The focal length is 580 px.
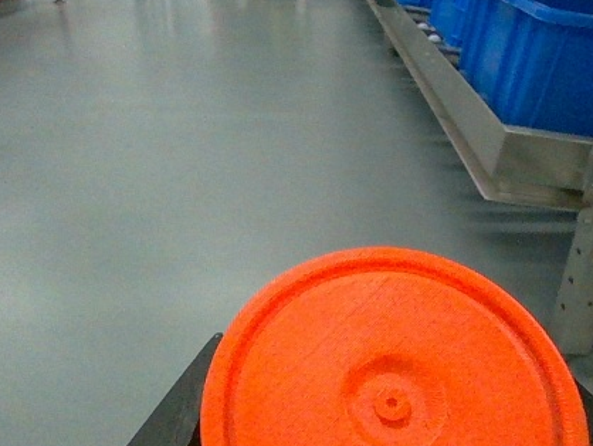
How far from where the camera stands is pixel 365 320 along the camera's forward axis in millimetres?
69

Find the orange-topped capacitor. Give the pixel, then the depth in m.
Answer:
(393, 405), 0.066 m

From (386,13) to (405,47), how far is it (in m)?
0.355

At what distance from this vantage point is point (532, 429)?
0.210 feet

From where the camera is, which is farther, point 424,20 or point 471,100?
point 424,20

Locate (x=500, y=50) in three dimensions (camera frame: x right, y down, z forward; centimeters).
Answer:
(31.1, -26.5, 86.5)

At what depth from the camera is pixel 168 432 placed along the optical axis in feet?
0.227

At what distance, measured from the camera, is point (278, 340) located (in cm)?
6.9

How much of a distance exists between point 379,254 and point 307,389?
0.064 ft

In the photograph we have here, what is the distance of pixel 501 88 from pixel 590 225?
0.787ft

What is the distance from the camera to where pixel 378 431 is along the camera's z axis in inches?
2.56

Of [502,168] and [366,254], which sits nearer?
[366,254]

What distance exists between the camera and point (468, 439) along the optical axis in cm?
6.4

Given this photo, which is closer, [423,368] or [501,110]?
[423,368]

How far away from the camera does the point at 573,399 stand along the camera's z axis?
0.214ft

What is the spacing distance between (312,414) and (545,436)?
1.05 inches

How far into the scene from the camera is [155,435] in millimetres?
70

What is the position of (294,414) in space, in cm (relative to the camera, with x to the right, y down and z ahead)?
(0.0, 2.2, 6.6)
